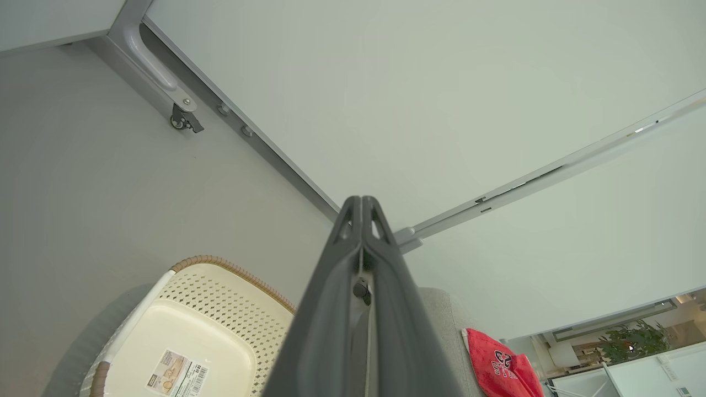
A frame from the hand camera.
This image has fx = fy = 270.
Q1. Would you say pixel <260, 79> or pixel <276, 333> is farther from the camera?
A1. Pixel <260, 79>.

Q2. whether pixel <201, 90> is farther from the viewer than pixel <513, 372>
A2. Yes.

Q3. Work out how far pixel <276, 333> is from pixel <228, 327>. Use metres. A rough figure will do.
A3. 0.09 meters.

